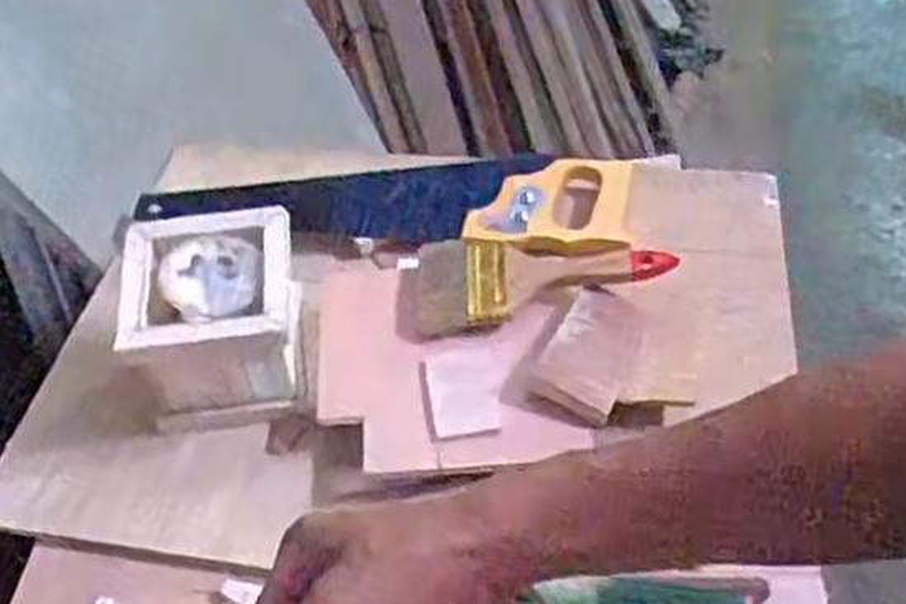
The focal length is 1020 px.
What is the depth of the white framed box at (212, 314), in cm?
73.6
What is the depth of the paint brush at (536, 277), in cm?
76.6
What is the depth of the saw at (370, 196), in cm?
87.1
